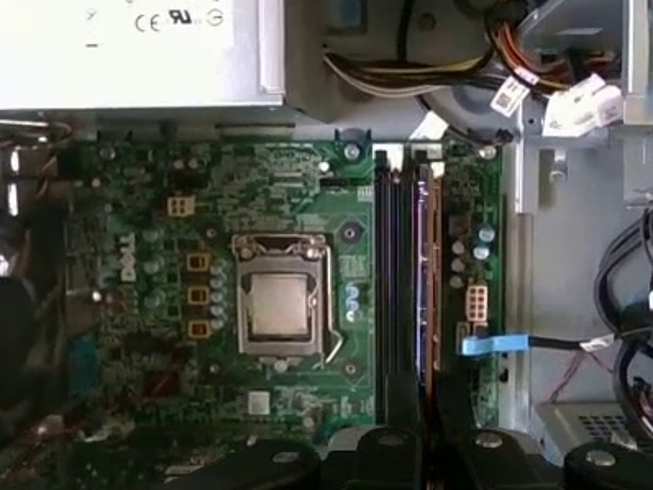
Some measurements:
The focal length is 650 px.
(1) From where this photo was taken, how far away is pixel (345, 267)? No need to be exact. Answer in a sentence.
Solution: The scene depth at pixel (345, 267) is 35 cm.
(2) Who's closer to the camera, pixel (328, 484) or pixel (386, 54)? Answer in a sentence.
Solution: Of pixel (328, 484) and pixel (386, 54), the one in front from the camera's view is pixel (328, 484).
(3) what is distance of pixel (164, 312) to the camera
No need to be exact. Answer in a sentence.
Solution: The estimated depth of pixel (164, 312) from the camera is 37 cm.
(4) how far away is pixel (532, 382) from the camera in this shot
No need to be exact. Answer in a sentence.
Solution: Along the camera's viewing axis, pixel (532, 382) is 37 cm out.
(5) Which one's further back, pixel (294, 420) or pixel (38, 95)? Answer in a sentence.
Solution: Looking at pixel (294, 420) and pixel (38, 95), the one further back is pixel (294, 420).
